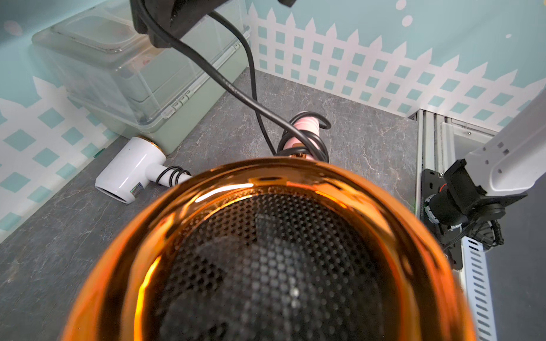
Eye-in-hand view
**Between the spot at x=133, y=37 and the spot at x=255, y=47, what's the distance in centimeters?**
40.6 cm

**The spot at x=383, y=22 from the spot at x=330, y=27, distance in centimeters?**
12.6 cm

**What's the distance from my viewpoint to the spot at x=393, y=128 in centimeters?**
54.6 cm

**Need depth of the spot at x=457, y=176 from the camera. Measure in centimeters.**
32.4 cm

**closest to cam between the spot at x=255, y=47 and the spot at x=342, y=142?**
the spot at x=342, y=142

